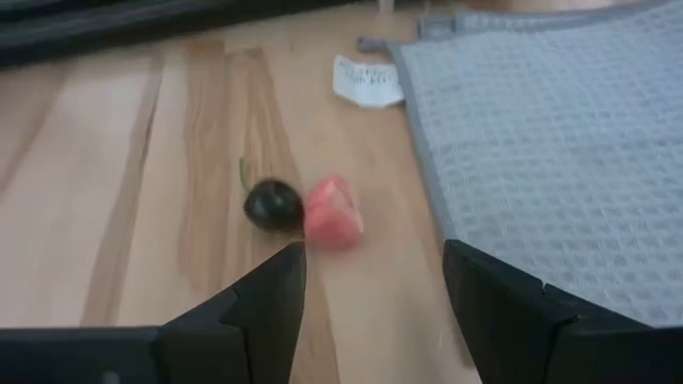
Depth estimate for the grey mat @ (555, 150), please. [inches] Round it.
Roughly 6 in
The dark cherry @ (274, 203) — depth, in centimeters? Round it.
Roughly 15 cm
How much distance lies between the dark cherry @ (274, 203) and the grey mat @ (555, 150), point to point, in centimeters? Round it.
Roughly 13 cm
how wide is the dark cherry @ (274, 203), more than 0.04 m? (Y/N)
N
